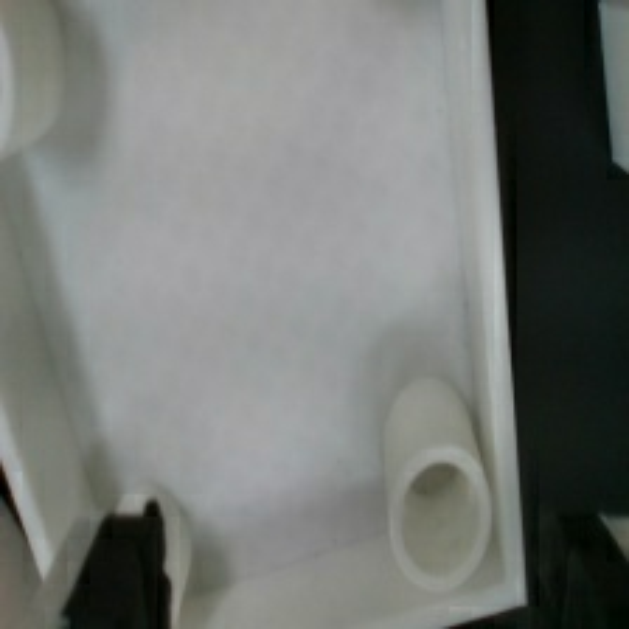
What's the length of the vector from the surface at (349, 532) to the surface at (116, 144) in inches?
~4.7 in

What's the length of the vector from the surface at (380, 470) to the surface at (169, 296) in inches?
~3.4 in

What's the length of the vector from the surface at (358, 248) to the surface at (40, 391) in inches?
~4.7 in

Does the gap between the lens and the surface at (113, 251) exceed 10 in?
no

Has the surface at (116, 144) got more than 13 in of space between it and the camera?
no

How far from the camera would you say the surface at (349, 532) is in inches?
~7.1 in

I need to know if the surface at (358, 248) is closer than 10 in to the camera.
yes

Estimate depth: the surface at (380, 470). (Unit: inches)
~6.8 in

